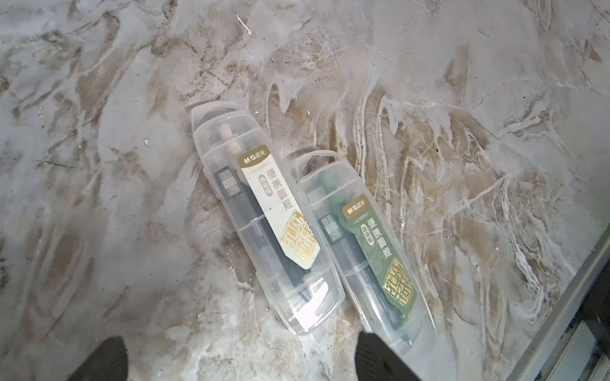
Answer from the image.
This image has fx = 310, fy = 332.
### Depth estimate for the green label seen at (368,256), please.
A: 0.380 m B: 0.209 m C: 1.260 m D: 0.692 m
B

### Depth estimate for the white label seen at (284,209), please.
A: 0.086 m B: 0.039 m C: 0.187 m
C

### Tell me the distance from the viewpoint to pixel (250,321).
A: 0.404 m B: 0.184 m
B

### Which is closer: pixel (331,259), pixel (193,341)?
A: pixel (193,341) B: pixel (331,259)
A

